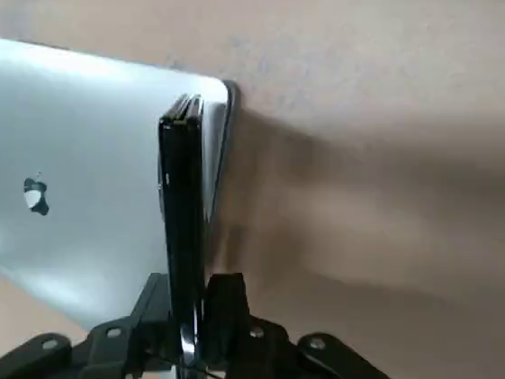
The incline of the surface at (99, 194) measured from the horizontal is 0 degrees.
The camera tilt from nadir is 25 degrees.
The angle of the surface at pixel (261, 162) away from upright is 90 degrees.
